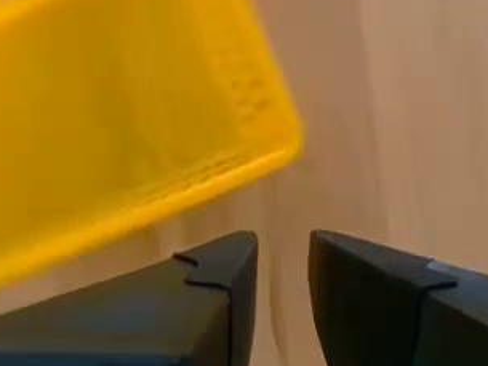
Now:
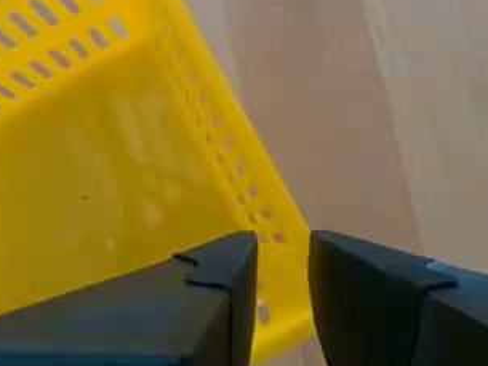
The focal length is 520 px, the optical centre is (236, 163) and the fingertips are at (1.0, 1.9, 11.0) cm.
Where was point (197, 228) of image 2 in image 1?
[200, 129]
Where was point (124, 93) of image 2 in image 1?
out of view
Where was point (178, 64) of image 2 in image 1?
out of view
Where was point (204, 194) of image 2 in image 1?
[210, 98]
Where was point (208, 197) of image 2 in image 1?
[213, 101]
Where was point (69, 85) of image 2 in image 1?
out of view
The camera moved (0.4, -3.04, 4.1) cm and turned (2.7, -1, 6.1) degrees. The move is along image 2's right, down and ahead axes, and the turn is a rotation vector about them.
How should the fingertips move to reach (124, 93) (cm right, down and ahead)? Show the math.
In image 1: out of view, so can't triangulate
Depth by eye: about 17.1 cm
Right of the camera = (x - centre x) * depth / focal length = (124 - 236) * 17.1 / 520 = -3.7 cm
Down from the camera = (y - centre y) * depth / focal length = (93 - 163) * 17.1 / 520 = -2.3 cm
From the fingertips = (right, down, depth) - fingertips = (-3.7, -2.3, 17.1) - (1.0, 1.9, 11.0) = (-4.7, -4.2, 6.1) cm
Would closing now pinch that exact spot? no
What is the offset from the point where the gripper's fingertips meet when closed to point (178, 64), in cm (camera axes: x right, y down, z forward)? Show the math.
In image 1: out of view, so can't triangulate
Depth by eye: about 15.0 cm
Right of the camera = (x - centre x) * depth / focal length = (178 - 236) * 15.0 / 520 = -1.7 cm
Down from the camera = (y - centre y) * depth / focal length = (64 - 163) * 15.0 / 520 = -2.9 cm
From the fingertips = (right, down, depth) - fingertips = (-1.7, -2.9, 15.0) - (1.0, 1.9, 11.0) = (-2.7, -4.8, 4.0) cm
Would closing now pinch that exact spot? no
